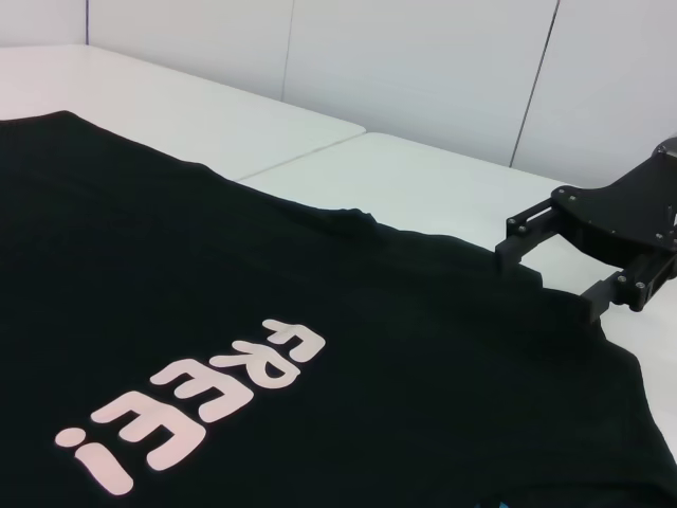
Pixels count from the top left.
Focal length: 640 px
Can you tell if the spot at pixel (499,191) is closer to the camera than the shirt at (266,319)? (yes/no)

no

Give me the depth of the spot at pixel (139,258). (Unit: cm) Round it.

48 centimetres

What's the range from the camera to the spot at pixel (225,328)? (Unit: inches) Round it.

16 inches

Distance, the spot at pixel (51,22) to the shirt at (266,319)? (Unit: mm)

851 millimetres

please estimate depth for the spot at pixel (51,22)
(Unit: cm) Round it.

105 centimetres

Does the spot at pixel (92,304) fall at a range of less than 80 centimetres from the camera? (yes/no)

yes

